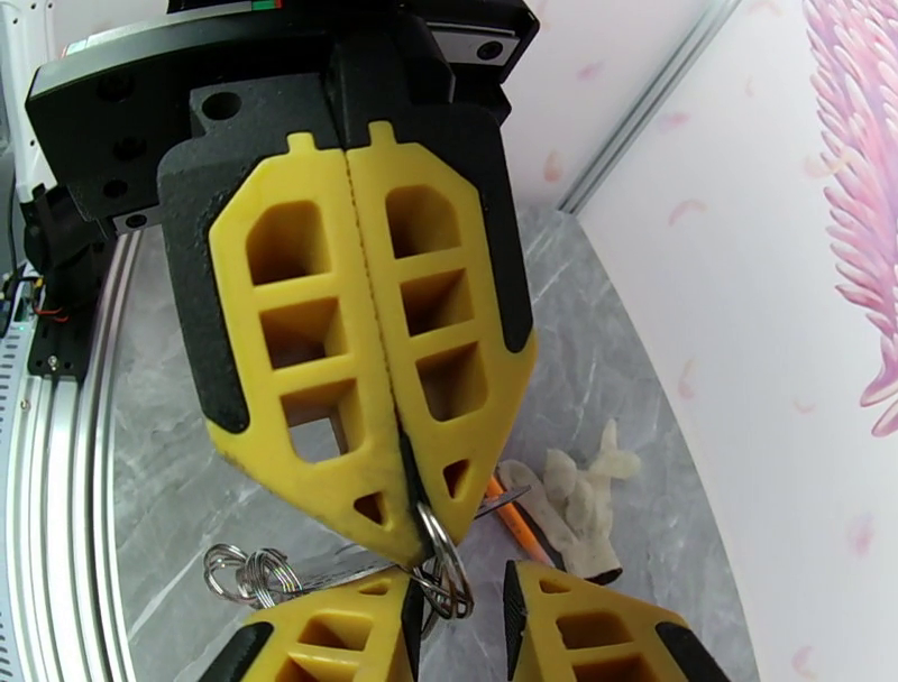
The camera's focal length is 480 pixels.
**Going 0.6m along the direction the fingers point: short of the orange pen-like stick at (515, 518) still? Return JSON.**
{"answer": false}

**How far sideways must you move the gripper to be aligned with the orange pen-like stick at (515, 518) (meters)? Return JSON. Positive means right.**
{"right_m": 0.050}

